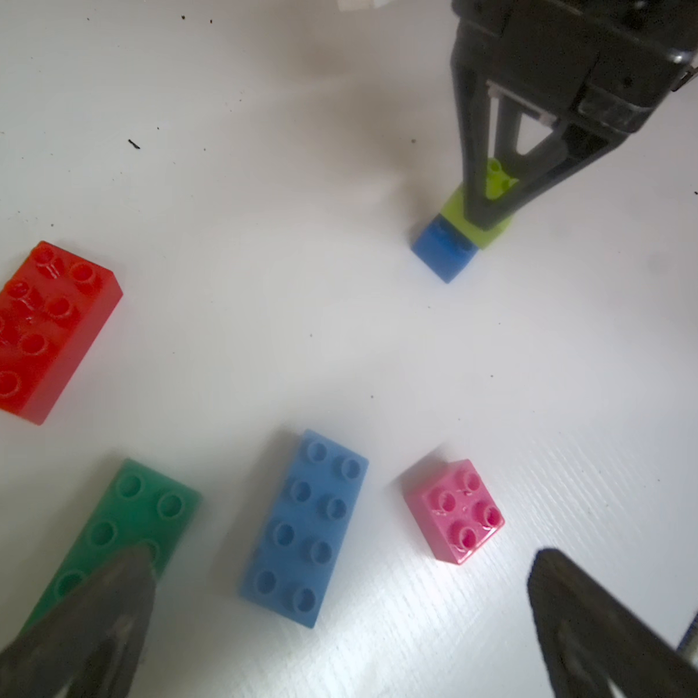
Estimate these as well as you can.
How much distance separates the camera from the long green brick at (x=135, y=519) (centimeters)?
14.0 cm
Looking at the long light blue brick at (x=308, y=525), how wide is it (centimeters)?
3.1 cm
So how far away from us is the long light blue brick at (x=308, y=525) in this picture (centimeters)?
15.5 cm
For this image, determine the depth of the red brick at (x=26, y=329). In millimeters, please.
152 mm
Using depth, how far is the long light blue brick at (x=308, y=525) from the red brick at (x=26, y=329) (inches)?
5.2 in
